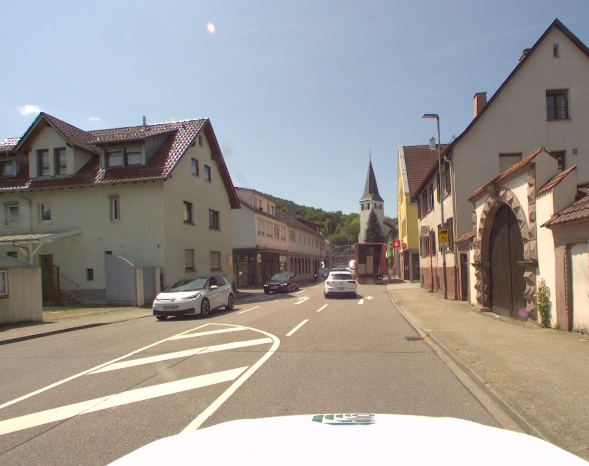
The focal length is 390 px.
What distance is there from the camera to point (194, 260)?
25441mm

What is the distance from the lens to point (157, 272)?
21642 mm

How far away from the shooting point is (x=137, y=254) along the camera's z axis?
22835mm

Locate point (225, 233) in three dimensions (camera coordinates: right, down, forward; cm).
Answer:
(-505, 11, 2995)

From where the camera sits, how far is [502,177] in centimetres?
1051

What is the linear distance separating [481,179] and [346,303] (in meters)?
7.97

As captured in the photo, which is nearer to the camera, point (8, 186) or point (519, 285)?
point (519, 285)

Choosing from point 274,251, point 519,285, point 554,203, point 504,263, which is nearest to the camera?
point 554,203

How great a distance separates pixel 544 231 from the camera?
8263 mm

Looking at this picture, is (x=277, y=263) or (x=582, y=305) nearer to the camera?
(x=582, y=305)

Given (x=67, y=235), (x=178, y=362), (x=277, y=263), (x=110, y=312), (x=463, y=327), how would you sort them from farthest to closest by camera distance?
(x=277, y=263) → (x=67, y=235) → (x=110, y=312) → (x=463, y=327) → (x=178, y=362)

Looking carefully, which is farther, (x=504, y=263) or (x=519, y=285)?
(x=504, y=263)

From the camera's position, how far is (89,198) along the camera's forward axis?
78.2 ft

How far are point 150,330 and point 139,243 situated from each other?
41.6 feet

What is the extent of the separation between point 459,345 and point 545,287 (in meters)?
3.17

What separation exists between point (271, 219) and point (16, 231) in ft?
67.8

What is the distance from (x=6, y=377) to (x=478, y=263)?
503 inches

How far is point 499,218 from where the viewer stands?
12.0 metres

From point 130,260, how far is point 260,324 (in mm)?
14285

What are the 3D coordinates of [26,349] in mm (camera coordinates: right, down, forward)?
(-5922, 2606, 9202)

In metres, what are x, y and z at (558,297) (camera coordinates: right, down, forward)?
(5.68, 1.36, 7.63)

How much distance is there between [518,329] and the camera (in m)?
8.10

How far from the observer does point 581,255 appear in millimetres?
6943
